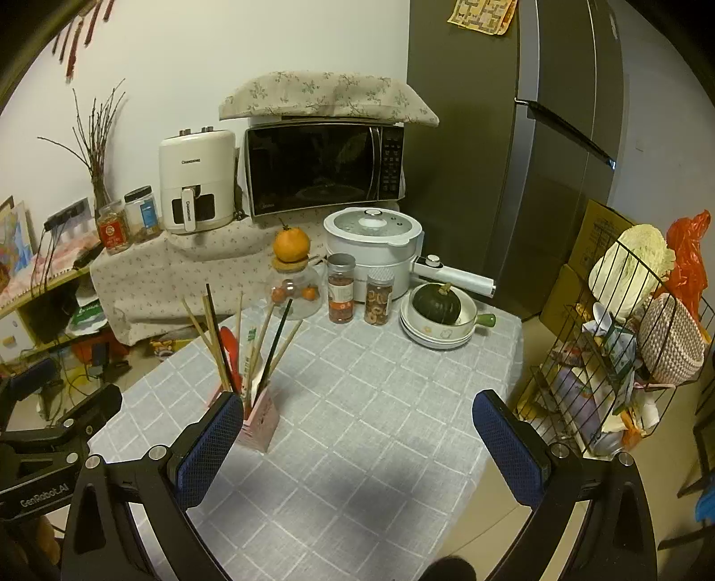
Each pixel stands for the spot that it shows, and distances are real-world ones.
From pixel (466, 448) to pixel (291, 511) it is 289 mm.
The range from the camera to pixel (478, 143) is 642 mm.
Looking through the camera, pixel (200, 400) is about 429 mm away.
Behind pixel (417, 363), at a greater camera distance, sits pixel (477, 157), by 132 mm.
Pixel (417, 363) and pixel (200, 400) are 426 mm apart.
The image puts pixel (291, 511) at a depth of 302 mm.
Measured in 3D, the distance from pixel (478, 143) to pixel (465, 115) is 111 mm.
Of pixel (465, 115) and pixel (466, 448), the one nearer the lens is pixel (466, 448).
